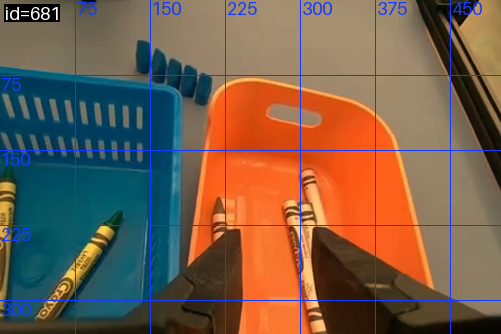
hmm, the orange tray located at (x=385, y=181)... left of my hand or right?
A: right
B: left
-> A
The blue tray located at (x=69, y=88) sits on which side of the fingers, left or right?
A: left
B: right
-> A
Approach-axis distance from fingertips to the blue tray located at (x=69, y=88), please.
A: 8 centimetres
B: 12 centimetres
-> A
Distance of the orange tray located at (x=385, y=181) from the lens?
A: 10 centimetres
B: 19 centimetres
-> B
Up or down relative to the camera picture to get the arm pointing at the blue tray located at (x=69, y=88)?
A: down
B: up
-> B
